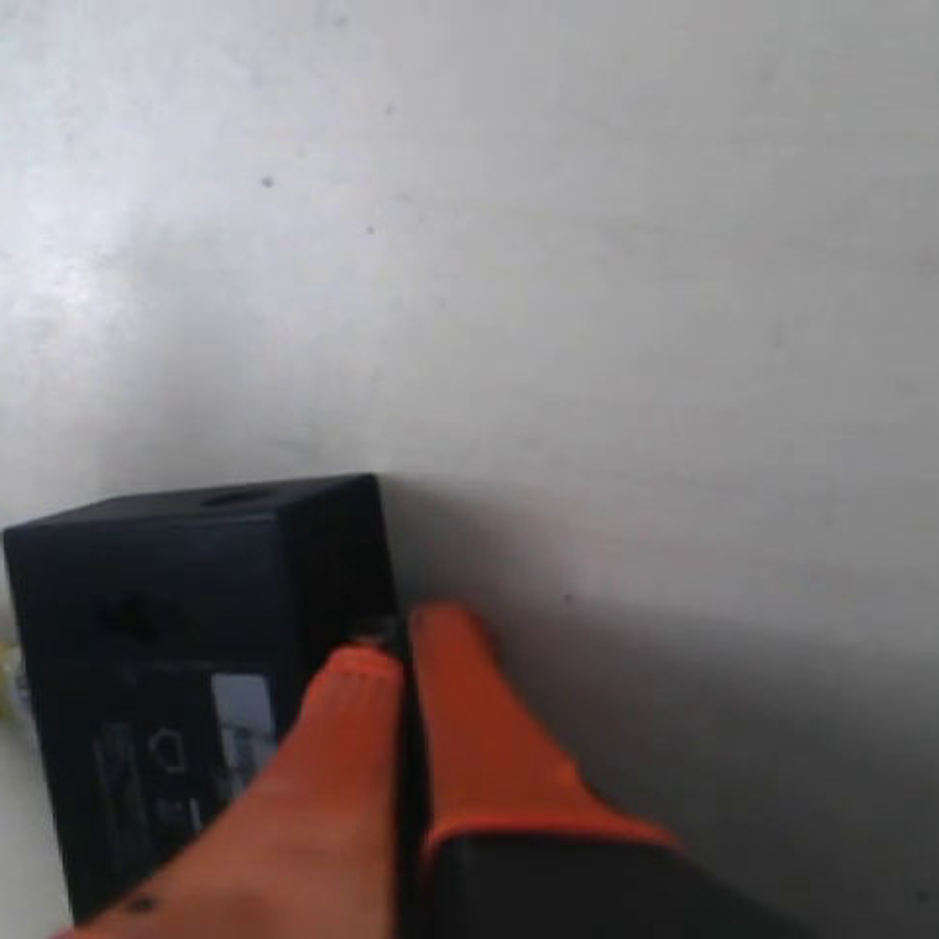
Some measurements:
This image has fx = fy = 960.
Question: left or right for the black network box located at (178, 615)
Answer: left

